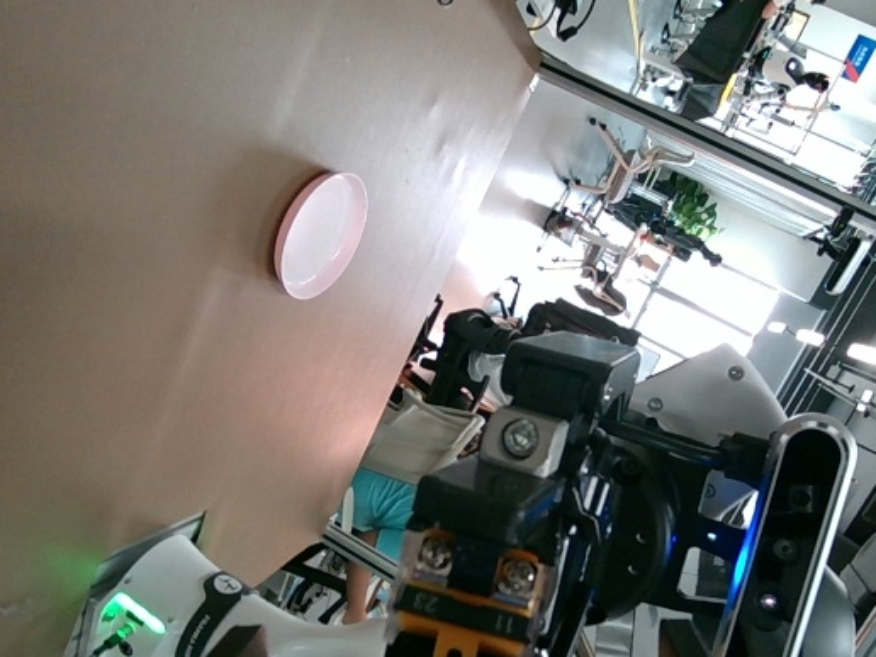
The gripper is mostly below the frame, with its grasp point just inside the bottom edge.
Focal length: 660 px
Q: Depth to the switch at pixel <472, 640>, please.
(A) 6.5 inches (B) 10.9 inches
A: (A) 6.5 inches
